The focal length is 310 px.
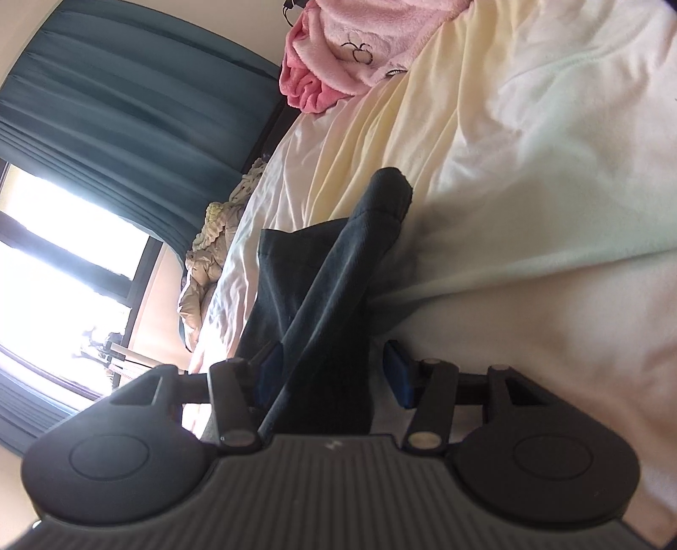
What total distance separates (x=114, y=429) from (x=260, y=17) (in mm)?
1694

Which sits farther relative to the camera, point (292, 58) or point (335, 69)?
point (292, 58)

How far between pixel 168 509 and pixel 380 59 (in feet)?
1.575

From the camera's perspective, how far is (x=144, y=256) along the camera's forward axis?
1.549 metres

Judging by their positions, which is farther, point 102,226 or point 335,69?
point 102,226

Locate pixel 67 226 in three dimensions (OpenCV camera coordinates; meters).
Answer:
(-1.569, -0.278, 1.370)

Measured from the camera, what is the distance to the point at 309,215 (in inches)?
13.67

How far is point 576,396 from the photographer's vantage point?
0.075 m

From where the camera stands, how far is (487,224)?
138mm

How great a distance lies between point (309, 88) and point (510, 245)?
1.514 ft

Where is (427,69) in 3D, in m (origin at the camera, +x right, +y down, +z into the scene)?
(0.092, -0.196, 0.247)

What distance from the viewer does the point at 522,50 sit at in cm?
14.1

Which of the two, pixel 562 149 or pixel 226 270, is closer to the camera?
pixel 562 149

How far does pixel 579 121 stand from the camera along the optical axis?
3.80 inches

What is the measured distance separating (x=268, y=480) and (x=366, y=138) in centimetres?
33.1

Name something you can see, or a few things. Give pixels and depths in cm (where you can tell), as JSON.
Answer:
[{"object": "beige crumpled cloth", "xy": [211, 245], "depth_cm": 118.4}, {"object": "pink fleece garment", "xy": [338, 55], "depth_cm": 39.1}, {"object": "bright window", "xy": [55, 254]}]

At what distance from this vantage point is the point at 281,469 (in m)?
0.048

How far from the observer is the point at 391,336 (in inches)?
6.52
